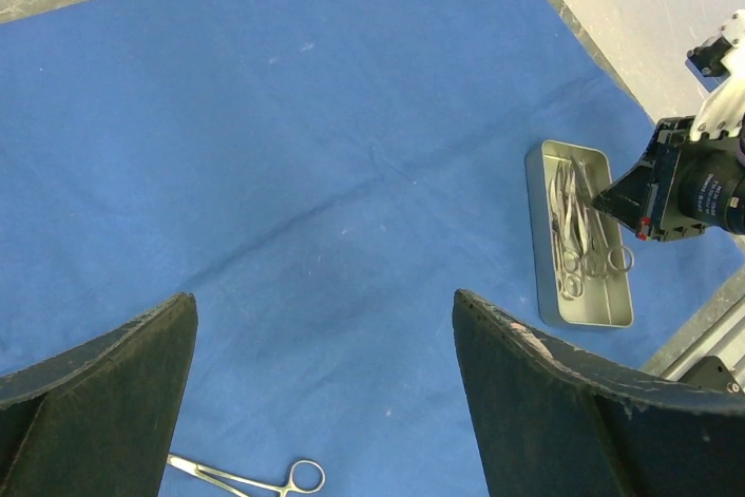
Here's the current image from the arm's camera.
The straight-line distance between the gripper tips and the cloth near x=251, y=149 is 31.1 cm.
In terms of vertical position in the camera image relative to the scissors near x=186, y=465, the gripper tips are further up.
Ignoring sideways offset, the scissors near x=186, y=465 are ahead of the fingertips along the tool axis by 0.8 cm.
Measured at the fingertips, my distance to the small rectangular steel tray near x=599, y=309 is 42.8 cm.
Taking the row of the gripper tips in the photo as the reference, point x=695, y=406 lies below it.
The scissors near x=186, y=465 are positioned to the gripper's left.
